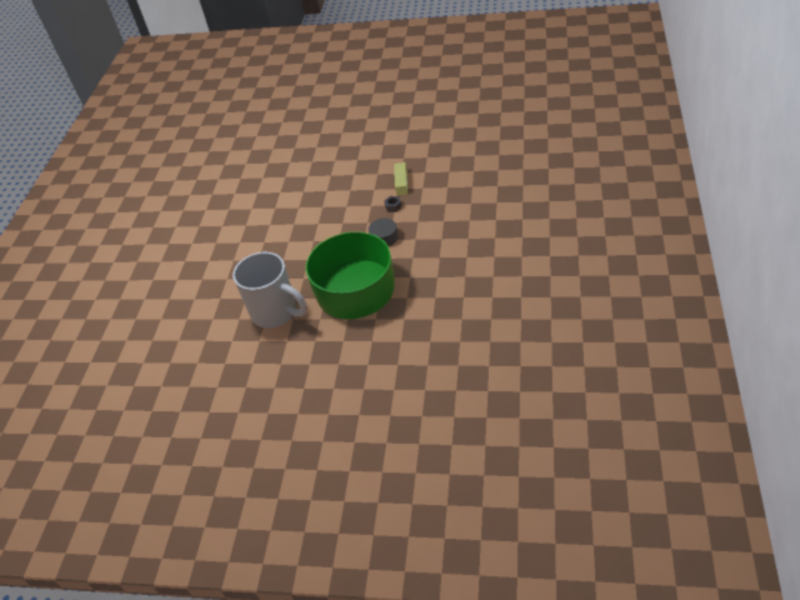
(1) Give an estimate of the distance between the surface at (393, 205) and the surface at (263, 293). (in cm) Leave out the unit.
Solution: 30
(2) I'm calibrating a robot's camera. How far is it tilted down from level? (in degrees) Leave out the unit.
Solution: 47
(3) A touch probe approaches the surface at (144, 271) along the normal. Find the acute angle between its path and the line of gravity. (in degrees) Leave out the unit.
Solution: 0
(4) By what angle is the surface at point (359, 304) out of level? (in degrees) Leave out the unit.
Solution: 87
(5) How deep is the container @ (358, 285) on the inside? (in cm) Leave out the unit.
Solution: 6
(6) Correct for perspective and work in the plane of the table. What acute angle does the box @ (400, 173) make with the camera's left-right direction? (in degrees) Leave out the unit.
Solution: 88
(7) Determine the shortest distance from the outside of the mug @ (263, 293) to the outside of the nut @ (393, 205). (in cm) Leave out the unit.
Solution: 22
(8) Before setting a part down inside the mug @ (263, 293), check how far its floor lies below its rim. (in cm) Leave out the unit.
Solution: 8
